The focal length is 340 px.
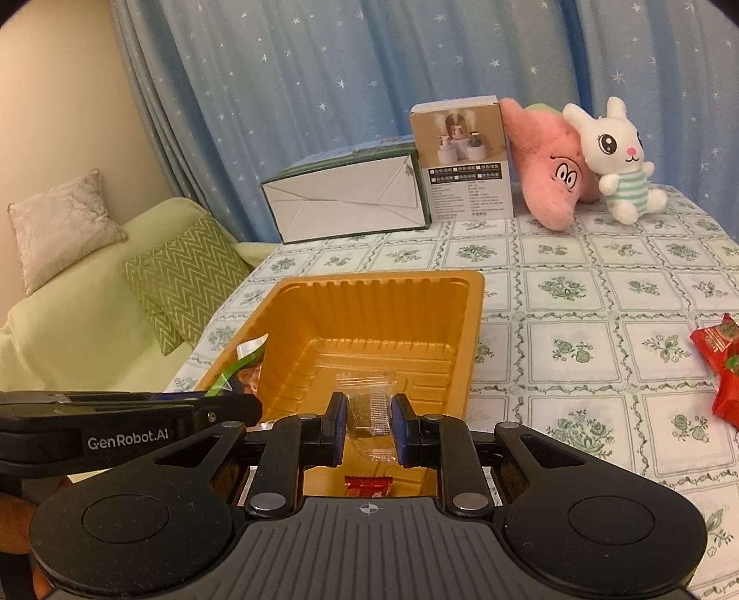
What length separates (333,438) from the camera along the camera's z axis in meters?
0.093

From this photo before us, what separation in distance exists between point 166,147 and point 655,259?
5.502 feet

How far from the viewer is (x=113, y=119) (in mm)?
1036

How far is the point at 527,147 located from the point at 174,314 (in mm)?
1121

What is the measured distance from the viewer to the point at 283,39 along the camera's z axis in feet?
2.335

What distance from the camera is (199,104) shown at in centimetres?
100.2

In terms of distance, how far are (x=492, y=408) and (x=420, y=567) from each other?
0.770 ft

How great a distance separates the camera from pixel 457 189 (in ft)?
1.611

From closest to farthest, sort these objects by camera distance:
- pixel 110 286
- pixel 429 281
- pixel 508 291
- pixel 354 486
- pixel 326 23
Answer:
pixel 354 486
pixel 429 281
pixel 508 291
pixel 326 23
pixel 110 286

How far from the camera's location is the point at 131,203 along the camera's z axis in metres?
1.215

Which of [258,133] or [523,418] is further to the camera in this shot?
[258,133]

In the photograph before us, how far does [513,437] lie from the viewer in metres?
0.081

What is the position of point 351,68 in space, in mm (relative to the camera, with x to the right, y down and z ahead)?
(-42, -628, 698)

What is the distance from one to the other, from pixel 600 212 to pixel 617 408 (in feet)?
1.199

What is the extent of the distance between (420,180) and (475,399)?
13.93 inches

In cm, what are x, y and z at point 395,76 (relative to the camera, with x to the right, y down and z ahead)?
(6.7, -61.4, 71.6)

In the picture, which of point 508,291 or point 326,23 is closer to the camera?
point 508,291

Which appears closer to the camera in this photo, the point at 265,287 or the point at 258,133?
the point at 265,287

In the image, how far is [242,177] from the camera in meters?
1.177

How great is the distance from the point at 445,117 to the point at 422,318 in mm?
312

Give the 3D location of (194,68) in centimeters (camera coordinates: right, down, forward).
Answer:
(-64.0, -92.7, 89.8)

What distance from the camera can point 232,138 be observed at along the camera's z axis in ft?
3.520

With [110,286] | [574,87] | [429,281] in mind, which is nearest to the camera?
[429,281]
